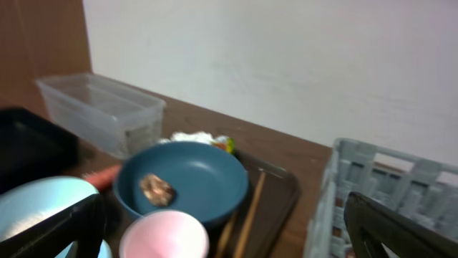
Q1. How far in front of the tool tip does the pink cup sit along the tool axis, ignoring sideways offset, in centimeters? A rough figure will do.
A1. 9cm.

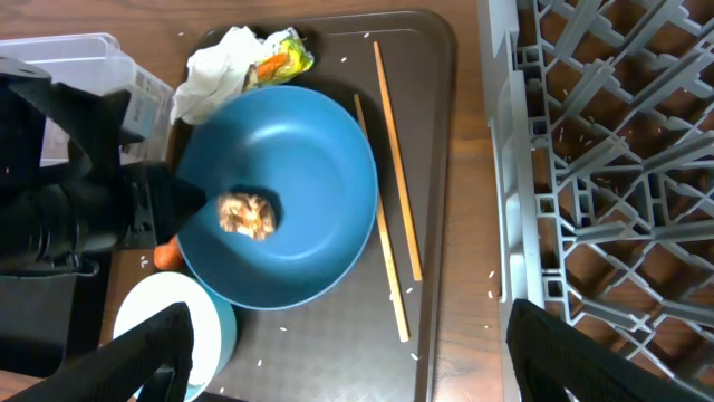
Q2. How far in front of the tool tip does the dark-blue bowl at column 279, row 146 sit along the tool axis, ignoring sideways offset, in centimeters? A rough figure will do.
A2. 30cm.

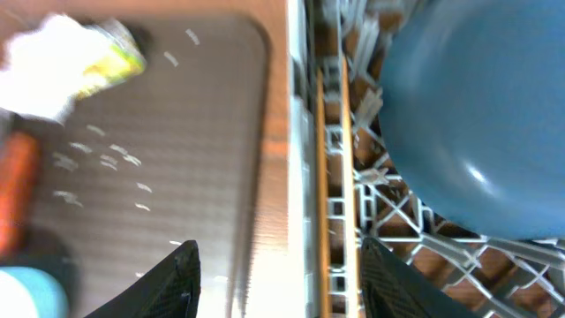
Q3. How far in front of the tool tip does the carrot sit along the tool axis, ignoring sideways offset, in centimeters? A rough figure will do.
A3. 22cm.

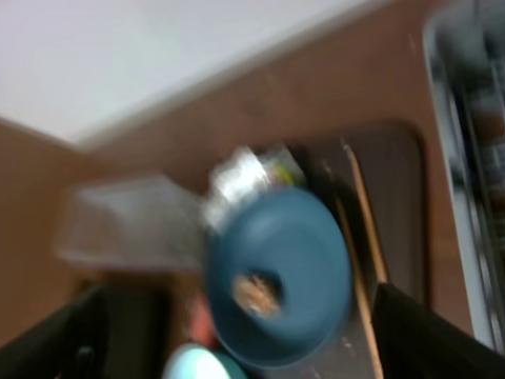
Q4. How far in front of the tool tip does the dark-blue bowl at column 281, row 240 sit along the tool axis, ignoring sideways offset, in centimeters? A rough figure will do.
A4. 30cm.

